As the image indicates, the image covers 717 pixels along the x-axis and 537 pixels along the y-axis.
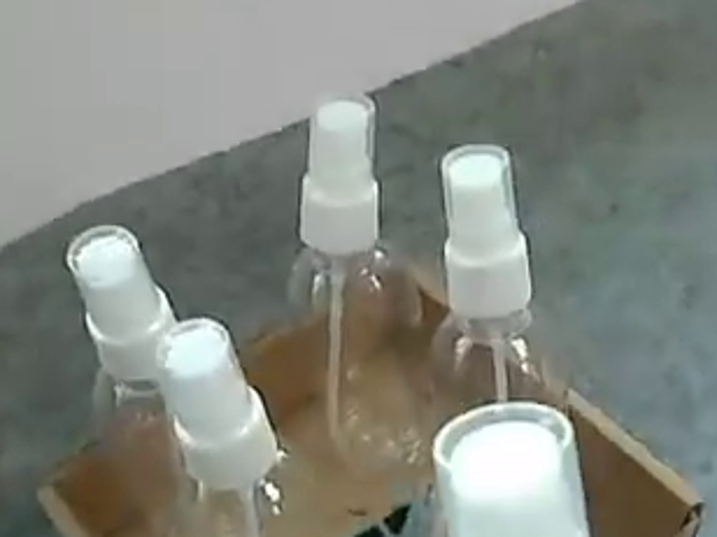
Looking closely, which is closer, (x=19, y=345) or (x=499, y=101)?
(x=19, y=345)

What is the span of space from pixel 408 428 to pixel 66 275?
0.588ft

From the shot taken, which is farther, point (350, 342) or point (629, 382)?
point (629, 382)

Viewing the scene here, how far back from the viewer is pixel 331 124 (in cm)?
29.3

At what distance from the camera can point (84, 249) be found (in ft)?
0.898

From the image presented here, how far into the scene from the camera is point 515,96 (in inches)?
20.99

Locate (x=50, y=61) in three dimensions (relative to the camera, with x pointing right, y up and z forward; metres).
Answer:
(-0.127, 0.085, 0.465)

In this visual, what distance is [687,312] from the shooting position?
16.41 inches

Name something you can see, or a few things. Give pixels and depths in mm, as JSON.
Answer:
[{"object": "box", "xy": [650, 505], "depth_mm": 322}]

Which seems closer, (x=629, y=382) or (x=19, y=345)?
(x=629, y=382)

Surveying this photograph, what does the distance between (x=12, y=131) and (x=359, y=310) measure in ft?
0.701

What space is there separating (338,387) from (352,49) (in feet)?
0.658

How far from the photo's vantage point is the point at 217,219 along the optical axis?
491mm

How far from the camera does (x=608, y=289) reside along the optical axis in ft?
1.416

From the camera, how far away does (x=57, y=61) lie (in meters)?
0.467

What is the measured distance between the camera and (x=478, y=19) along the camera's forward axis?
0.559 metres

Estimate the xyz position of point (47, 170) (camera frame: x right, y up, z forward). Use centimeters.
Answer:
(-13.7, 4.2, 49.0)

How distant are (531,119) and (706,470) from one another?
8.51 inches
